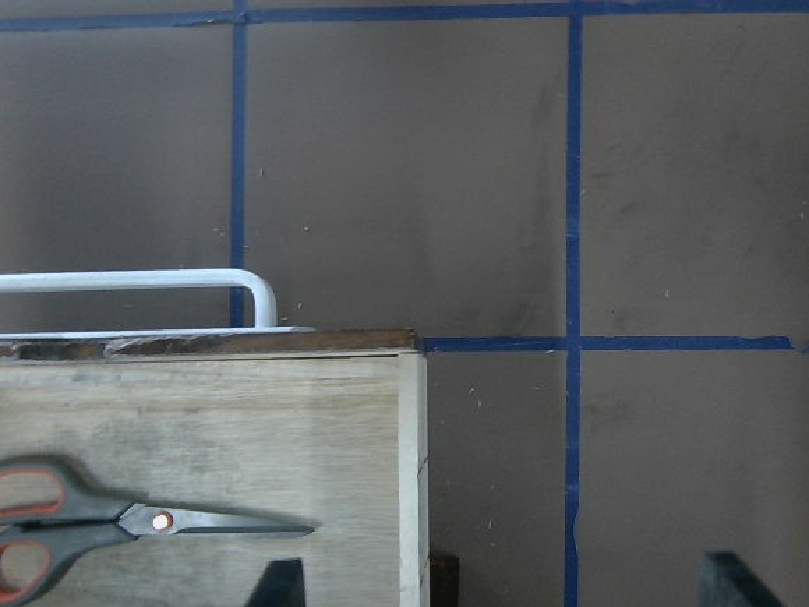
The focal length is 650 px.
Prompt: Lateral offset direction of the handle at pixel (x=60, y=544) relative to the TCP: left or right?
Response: left

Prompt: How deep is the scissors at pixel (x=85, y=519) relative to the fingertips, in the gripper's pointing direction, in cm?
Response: 17.8 cm

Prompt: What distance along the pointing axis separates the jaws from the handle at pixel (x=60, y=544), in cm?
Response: 17.3 cm

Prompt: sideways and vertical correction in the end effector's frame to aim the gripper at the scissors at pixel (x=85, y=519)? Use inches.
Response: left by 8.2 in, down by 2.3 in

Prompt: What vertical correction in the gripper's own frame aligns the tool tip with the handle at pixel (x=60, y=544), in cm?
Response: down by 7.1 cm

